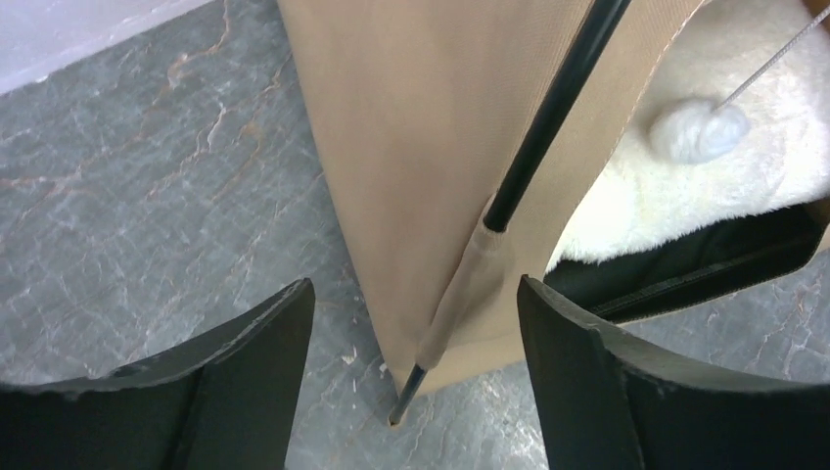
From the viewpoint of someone facing the lens, which side is the tent on when compared to the pom-pom, left or right? Answer: Right
If this photo were mirrored horizontally, which would appear on the right, the tent or the pom-pom? Answer: The tent
